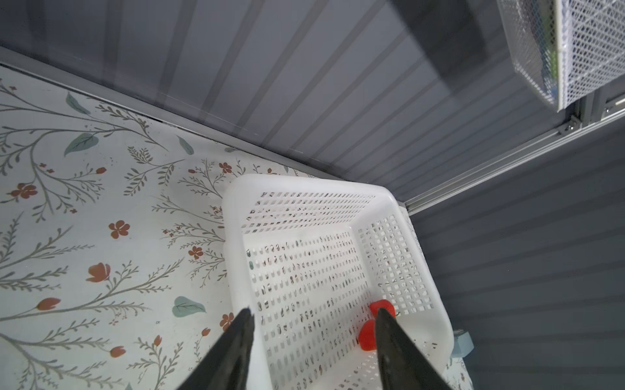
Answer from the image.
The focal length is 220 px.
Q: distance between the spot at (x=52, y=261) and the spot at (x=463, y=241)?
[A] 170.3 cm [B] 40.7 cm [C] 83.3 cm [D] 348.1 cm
[C] 83.3 cm
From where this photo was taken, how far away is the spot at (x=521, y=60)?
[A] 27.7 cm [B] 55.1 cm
[A] 27.7 cm
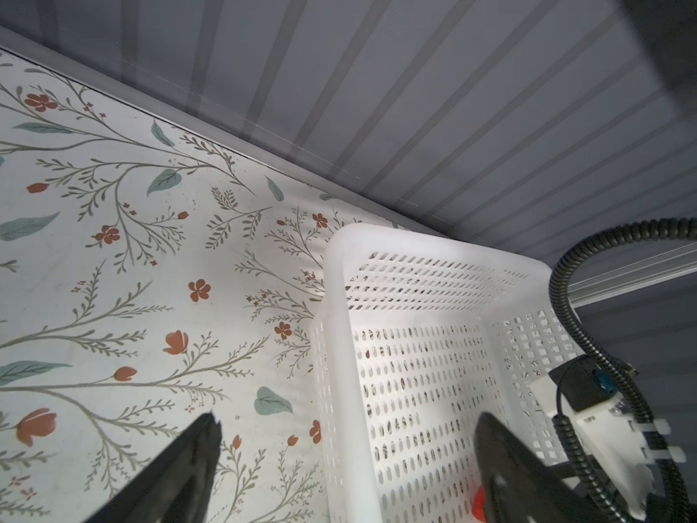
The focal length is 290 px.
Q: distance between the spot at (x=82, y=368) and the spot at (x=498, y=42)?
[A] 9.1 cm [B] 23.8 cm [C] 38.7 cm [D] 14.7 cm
[C] 38.7 cm
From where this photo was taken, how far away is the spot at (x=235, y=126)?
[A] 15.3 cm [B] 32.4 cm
[B] 32.4 cm
